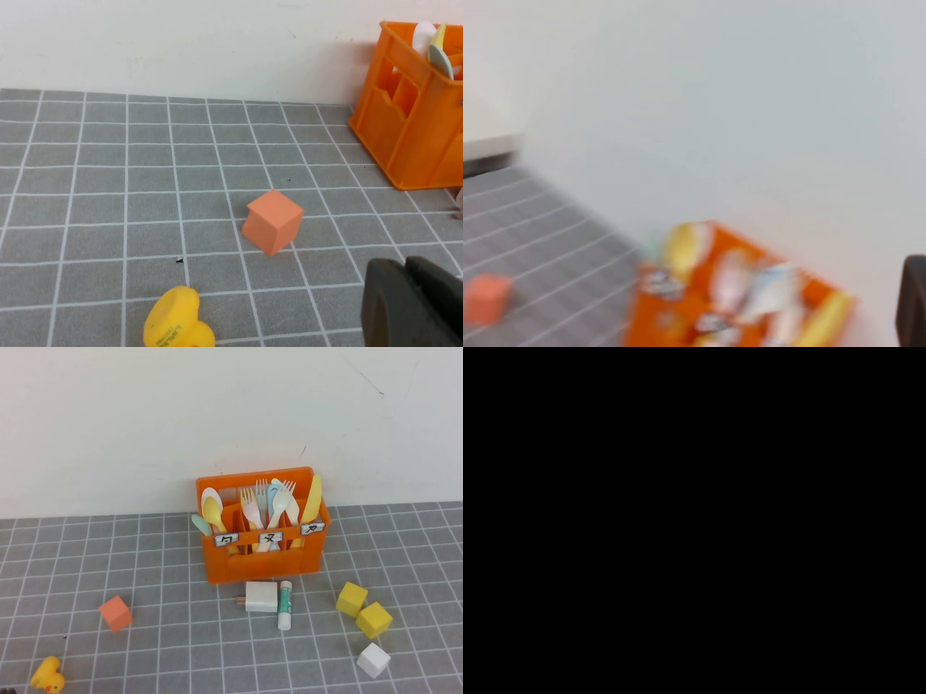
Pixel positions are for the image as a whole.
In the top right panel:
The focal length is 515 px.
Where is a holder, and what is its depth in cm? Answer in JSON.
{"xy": [660, 322], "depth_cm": 54.6}
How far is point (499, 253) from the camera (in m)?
0.69
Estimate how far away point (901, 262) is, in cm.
59.8
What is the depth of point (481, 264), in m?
0.66
